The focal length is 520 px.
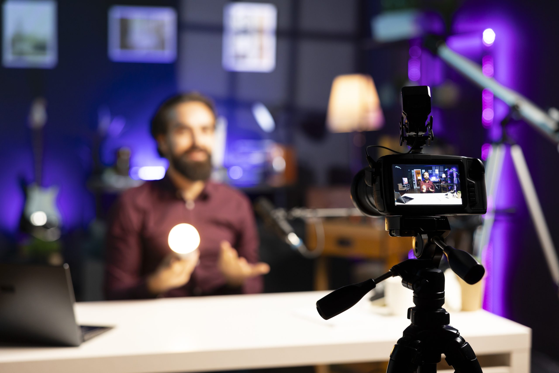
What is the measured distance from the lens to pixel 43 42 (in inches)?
183

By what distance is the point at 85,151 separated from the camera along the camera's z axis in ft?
15.5

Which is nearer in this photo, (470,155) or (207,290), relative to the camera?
(207,290)

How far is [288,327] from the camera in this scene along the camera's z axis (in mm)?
1276

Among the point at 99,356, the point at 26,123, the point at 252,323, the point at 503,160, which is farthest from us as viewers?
the point at 26,123

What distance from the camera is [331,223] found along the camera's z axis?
344cm

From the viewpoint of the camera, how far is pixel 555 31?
2770 mm

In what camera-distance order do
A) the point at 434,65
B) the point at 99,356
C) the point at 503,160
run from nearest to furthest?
1. the point at 99,356
2. the point at 503,160
3. the point at 434,65

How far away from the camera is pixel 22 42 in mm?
4613

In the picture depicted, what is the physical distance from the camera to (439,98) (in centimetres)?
349

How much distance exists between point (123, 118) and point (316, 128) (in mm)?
1844

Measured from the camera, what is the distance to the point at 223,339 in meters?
1.18

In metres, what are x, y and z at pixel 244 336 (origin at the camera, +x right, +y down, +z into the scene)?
(-0.08, 0.35, 1.20)

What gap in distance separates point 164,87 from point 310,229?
2.24 metres

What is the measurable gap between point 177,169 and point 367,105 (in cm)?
187

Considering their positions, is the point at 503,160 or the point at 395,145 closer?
the point at 503,160

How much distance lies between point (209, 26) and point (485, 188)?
14.5 feet

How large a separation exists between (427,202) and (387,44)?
340cm

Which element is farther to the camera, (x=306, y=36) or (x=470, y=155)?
(x=306, y=36)

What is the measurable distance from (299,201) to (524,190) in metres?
2.57

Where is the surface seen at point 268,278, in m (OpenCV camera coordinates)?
(-0.08, 0.65, 3.67)

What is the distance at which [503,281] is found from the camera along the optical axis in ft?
10.2

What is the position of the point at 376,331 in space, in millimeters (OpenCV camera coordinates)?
(233, 350, 1242)
